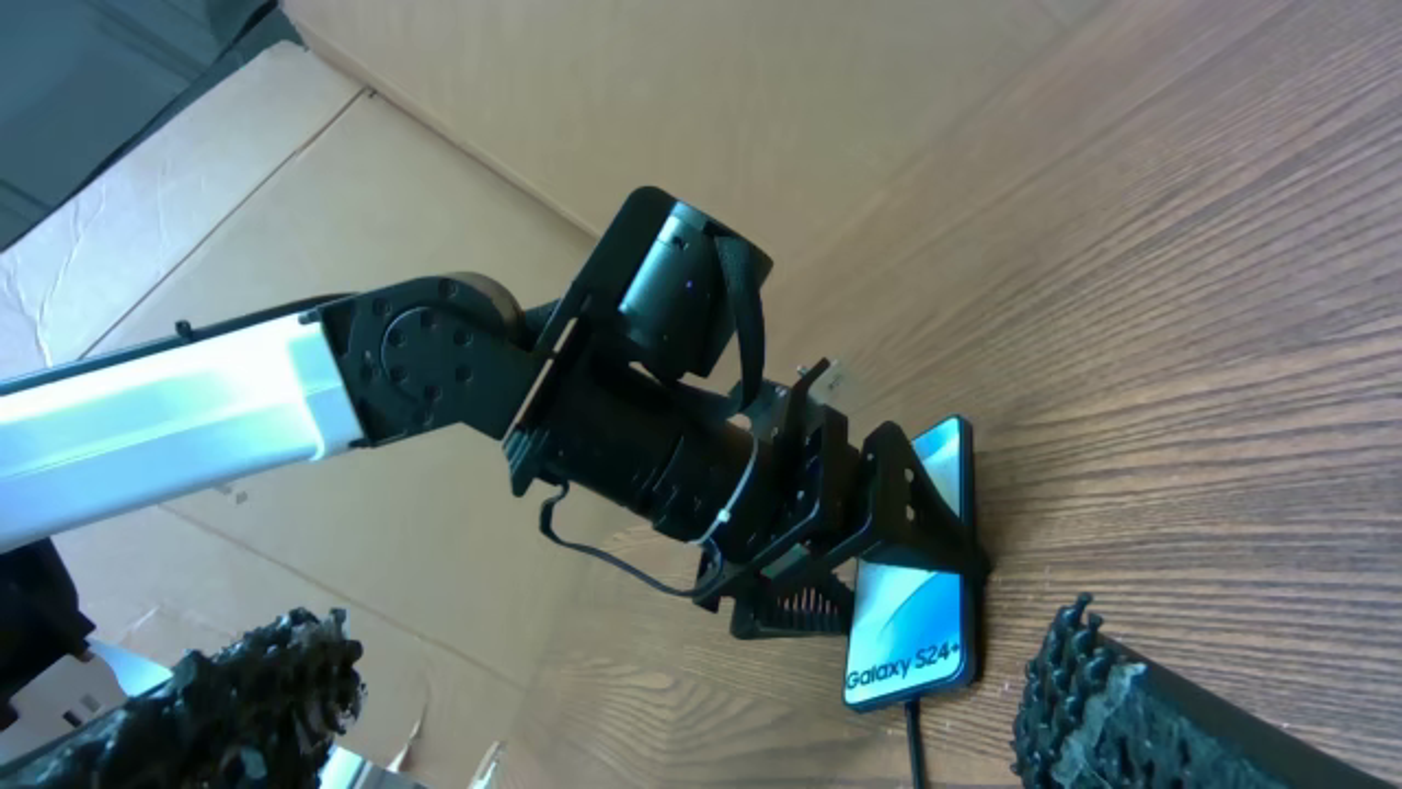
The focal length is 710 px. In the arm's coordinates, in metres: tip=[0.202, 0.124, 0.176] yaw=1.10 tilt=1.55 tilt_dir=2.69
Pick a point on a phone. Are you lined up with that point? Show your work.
Phone: pixel (912, 643)
Where the gripper would land if lowered vertically: below the image
Gap right in the image ≈ -0.086 m
Gap up in the image ≈ 0.171 m
Image right, in the arm's axes = (cos(yaw), sin(yaw)) = (cos(1.10), sin(1.10)) = (0.454, 0.891)
Image up, in the arm's axes = (-sin(yaw), cos(yaw)) = (-0.891, 0.454)
Move = gap right × image right + gap up × image up = -0.086 × (0.454, 0.891) + 0.171 × (-0.891, 0.454) = (-0.191, 0.001) m
Goal = tip + move = (0.202, 0.124) + (-0.191, 0.001) = (0.011, 0.125) m
Length of the move = √((-0.191)² + 0.001²) = 0.191 m
Lined up (within 0.02 m)? 0.191 ≥ 0.02, so no
